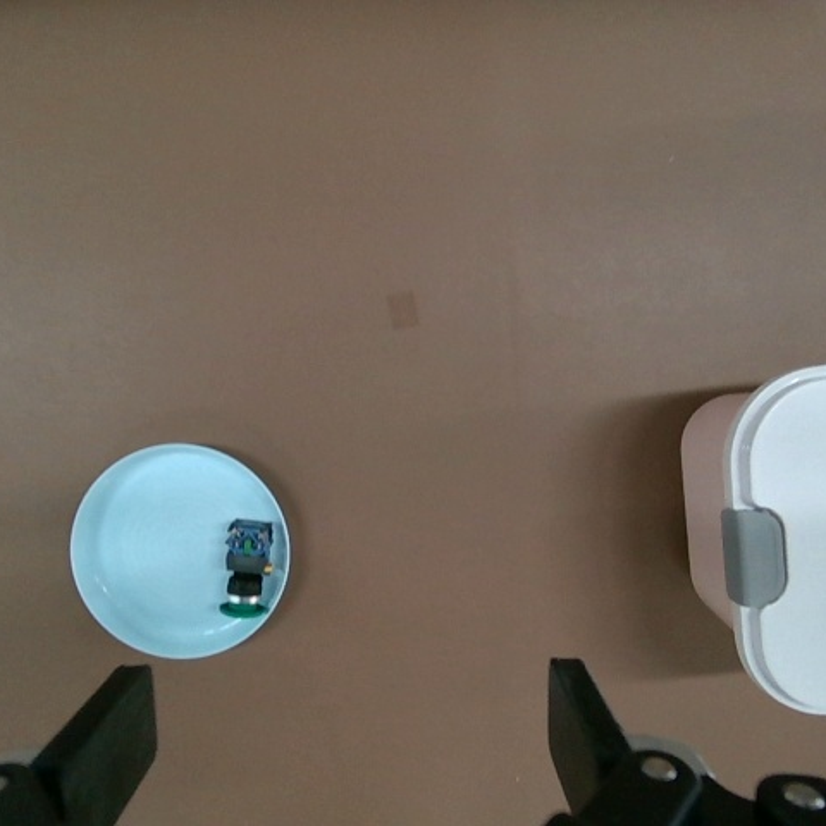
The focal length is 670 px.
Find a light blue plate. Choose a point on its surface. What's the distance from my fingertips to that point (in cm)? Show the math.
Where the fingertips would meet: pixel (356, 672), depth ≈ 16.4 cm
Light blue plate: pixel (148, 529), depth ≈ 57.5 cm
Ahead = object depth − fingertip depth = 57.5 − 16.4 = 41.1 cm
Right of the fingertips ≈ -20.5 cm
Down from the fingertips ≈ 3.2 cm
Straight-line distance = √(ahead² + right² + down²) = √(41.1² + (-20.5)² + 3.2²) = 46.0 cm
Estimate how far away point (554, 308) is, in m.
0.574
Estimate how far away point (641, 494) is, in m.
0.585
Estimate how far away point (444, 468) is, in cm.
58.0
